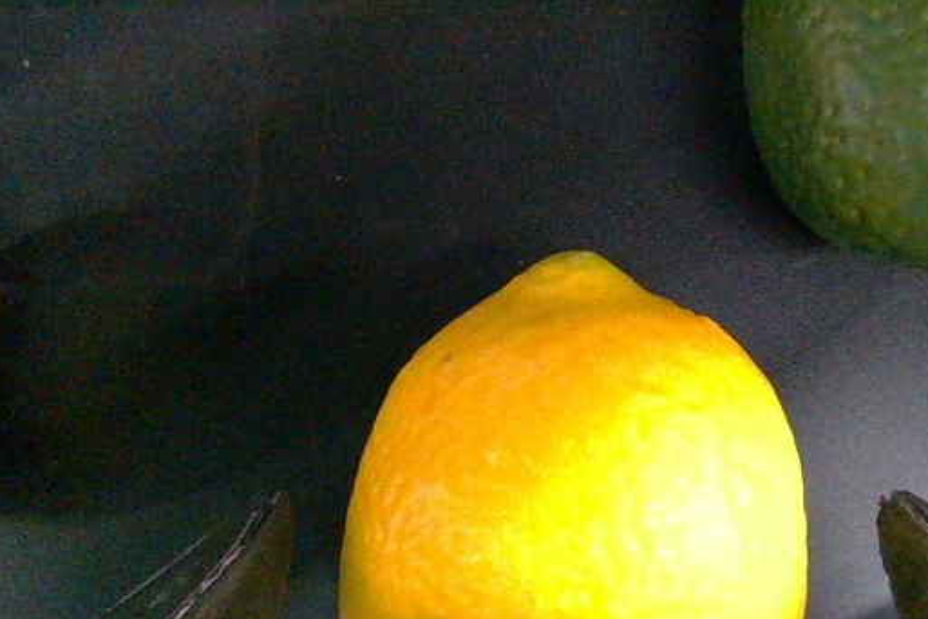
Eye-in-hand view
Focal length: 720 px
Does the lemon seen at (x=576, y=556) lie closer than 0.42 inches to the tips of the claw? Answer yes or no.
No.
